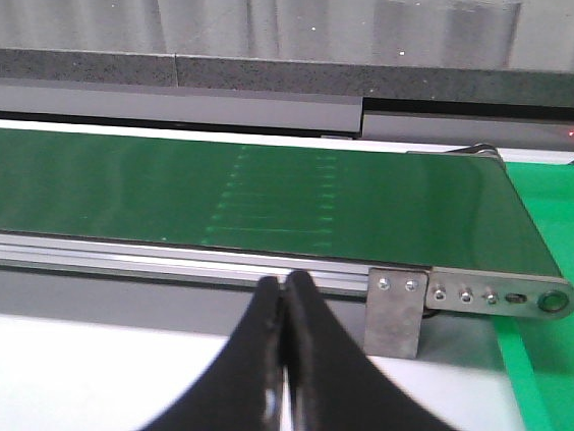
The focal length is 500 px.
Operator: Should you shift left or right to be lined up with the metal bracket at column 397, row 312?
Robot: Right, I think.
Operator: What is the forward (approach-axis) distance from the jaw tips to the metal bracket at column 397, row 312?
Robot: 16.1 cm.
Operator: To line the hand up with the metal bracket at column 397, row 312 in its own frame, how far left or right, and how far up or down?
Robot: Shift 6.8 cm to the right and 11.5 cm down.
